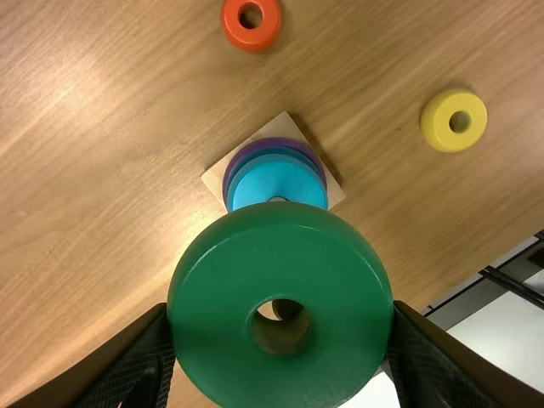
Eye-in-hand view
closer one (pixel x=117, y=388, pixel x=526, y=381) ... Pixel x=117, y=388.
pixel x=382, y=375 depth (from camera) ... 342mm.
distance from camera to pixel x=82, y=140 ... 266mm.
